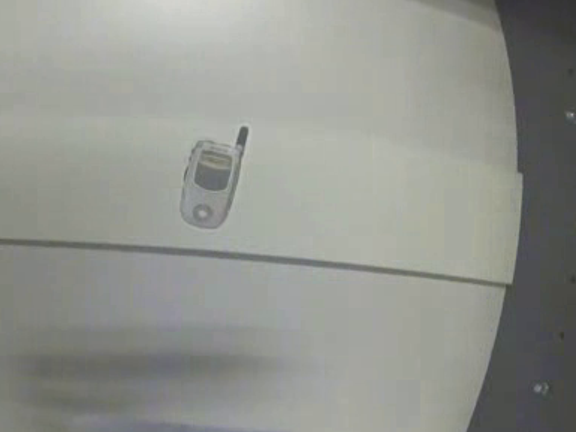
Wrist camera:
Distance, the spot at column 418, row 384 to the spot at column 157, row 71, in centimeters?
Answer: ~22.4 centimeters
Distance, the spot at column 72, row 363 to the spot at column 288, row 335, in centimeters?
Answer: ~10.5 centimeters
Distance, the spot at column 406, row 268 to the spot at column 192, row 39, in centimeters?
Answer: ~16.4 centimeters
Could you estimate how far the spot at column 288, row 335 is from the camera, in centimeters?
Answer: ~22.8 centimeters
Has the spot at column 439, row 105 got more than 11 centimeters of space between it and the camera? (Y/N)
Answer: Y
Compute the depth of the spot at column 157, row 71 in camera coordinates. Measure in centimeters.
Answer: ~22.4 centimeters
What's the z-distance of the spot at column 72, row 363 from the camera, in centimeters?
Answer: ~20.5 centimeters
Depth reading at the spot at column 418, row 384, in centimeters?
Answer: ~24.7 centimeters
